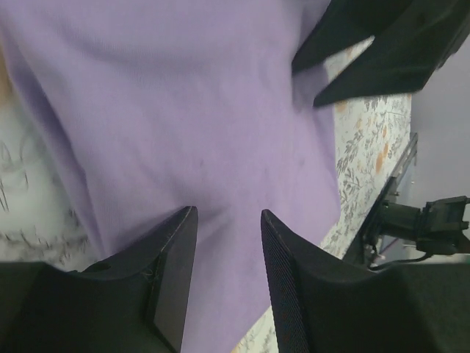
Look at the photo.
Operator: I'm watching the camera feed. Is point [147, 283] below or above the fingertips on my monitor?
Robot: below
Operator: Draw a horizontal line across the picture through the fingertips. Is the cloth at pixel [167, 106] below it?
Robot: no
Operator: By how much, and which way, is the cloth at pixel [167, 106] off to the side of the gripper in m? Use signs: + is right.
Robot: -0.029
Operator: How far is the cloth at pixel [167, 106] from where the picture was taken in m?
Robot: 0.140
